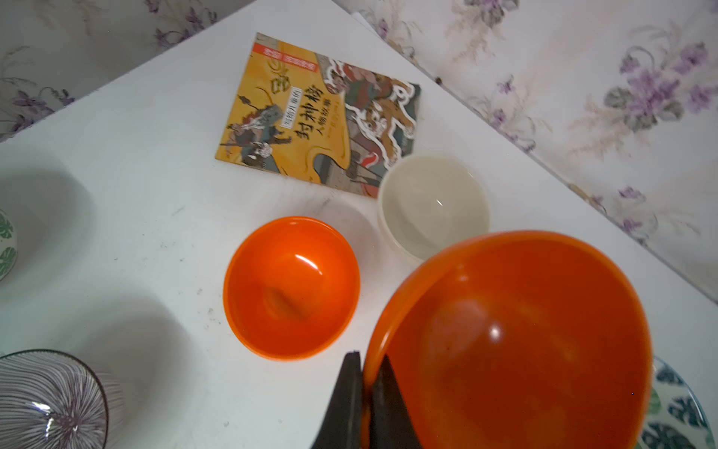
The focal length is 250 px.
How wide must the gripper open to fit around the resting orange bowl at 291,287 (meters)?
Maybe 0.10 meters.
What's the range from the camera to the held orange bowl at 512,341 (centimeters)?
I'd say 13 centimeters.
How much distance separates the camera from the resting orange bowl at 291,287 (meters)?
That's 0.24 meters.
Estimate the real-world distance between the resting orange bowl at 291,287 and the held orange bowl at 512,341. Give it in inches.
They're about 7 inches apart.
